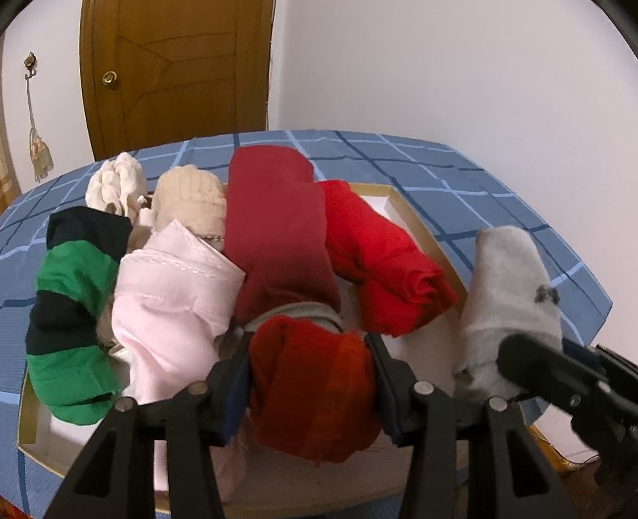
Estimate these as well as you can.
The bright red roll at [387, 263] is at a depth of 6.2 inches.
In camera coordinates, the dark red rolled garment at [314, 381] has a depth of 3.4 inches.
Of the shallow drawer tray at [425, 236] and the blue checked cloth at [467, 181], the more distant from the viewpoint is the blue checked cloth.
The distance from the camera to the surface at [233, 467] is 3.6 inches.
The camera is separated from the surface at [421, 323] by 6.4 inches.
